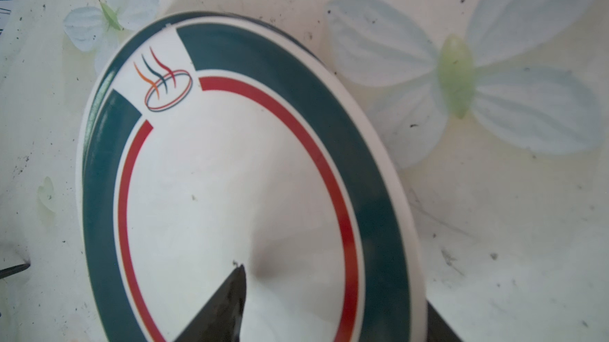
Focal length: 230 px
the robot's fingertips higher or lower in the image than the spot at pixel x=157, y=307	higher
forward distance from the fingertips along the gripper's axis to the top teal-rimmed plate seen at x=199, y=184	4.0cm
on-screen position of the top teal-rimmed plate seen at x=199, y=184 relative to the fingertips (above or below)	above
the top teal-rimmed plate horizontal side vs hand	left
